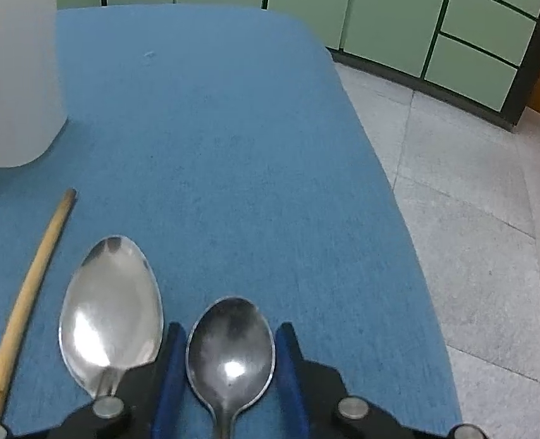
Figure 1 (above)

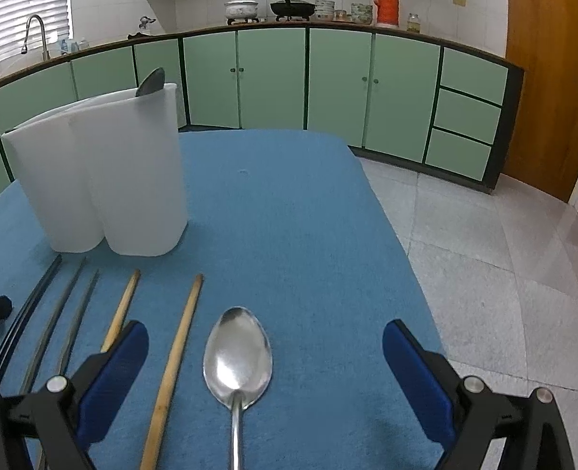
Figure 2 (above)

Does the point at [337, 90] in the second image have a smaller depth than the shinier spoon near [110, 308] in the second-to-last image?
no
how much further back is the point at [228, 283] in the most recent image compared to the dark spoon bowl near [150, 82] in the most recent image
5.0 cm
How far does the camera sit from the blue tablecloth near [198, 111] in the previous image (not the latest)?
22.3 cm
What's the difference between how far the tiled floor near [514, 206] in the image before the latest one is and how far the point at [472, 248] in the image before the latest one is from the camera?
16.3 cm
